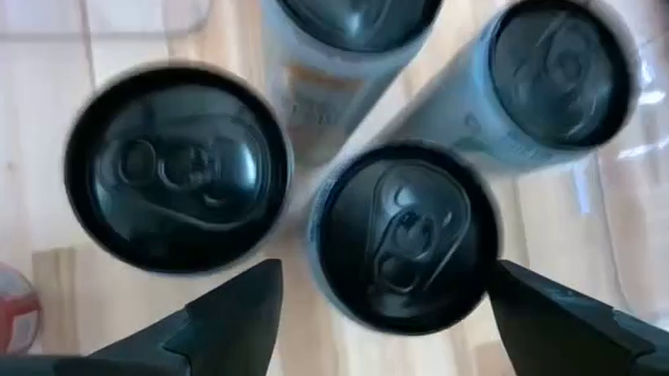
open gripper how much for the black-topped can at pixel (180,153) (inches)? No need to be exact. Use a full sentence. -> The black-topped can at pixel (180,153) is roughly 2 inches across.
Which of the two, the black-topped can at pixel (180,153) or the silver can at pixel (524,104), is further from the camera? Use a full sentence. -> Between the black-topped can at pixel (180,153) and the silver can at pixel (524,104), the one lying at greater depth is the silver can.
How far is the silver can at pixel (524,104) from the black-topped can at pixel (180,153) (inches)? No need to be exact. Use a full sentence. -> Between the silver can at pixel (524,104) and the black-topped can at pixel (180,153), the distance is 4 inches.
